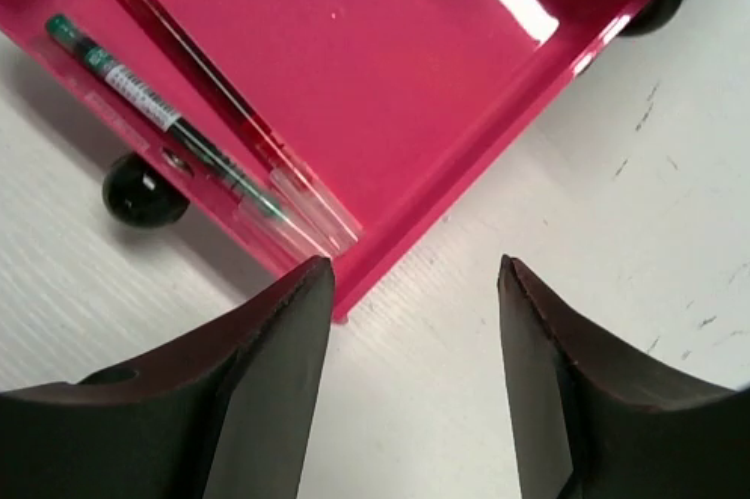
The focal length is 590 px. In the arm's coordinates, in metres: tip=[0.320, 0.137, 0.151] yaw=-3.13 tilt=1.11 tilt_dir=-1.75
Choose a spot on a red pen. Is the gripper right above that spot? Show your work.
Red pen: pixel (293, 178)
Where the gripper would land: (346, 286)
Error right in the picture ≈ -0.019 m
Error up in the picture ≈ 0.045 m
Picture right, in the arm's axes = (cos(yaw), sin(yaw)) = (cos(-3.13), sin(-3.13)) = (-1.000, -0.012)
Picture up, in the arm's axes = (-sin(yaw), cos(yaw)) = (0.012, -1.000)
Move = error right × picture right + error up × picture up = -0.019 × (-1.000, -0.012) + 0.045 × (0.012, -1.000) = (0.020, -0.045) m
Goal = tip + move = (0.320, 0.137) + (0.020, -0.045) = (0.340, 0.092) m
Distance to move = √(0.020² + (-0.045)²) = 0.049 m
Lined up (within 0.02 m)? 0.049 ≥ 0.02, so no
